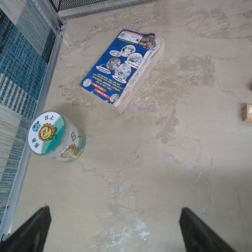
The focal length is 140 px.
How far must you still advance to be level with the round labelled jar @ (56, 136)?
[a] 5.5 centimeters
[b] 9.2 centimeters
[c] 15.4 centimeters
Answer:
c
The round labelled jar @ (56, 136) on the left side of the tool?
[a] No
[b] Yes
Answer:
b
